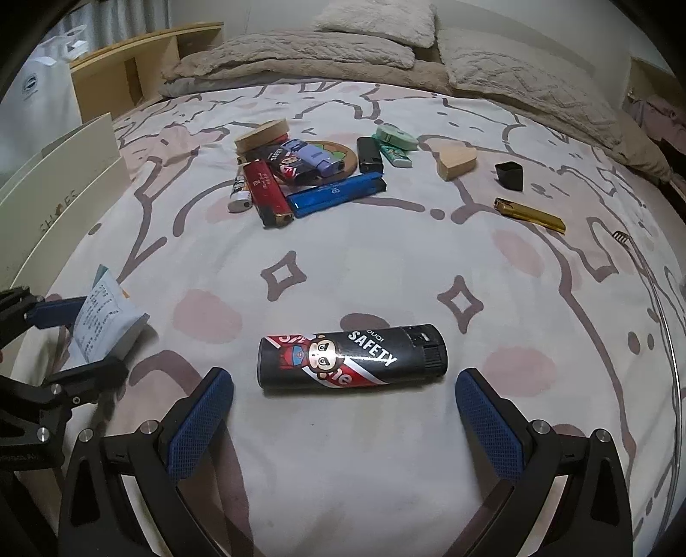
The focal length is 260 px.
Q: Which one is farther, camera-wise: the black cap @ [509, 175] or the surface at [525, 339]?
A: black cap @ [509, 175]
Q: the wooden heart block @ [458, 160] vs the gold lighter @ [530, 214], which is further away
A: wooden heart block
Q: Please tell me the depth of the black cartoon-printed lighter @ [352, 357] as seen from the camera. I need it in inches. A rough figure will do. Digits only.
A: 4
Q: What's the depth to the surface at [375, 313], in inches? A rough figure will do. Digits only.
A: 5
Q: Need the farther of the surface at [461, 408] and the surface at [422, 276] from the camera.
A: surface at [422, 276]
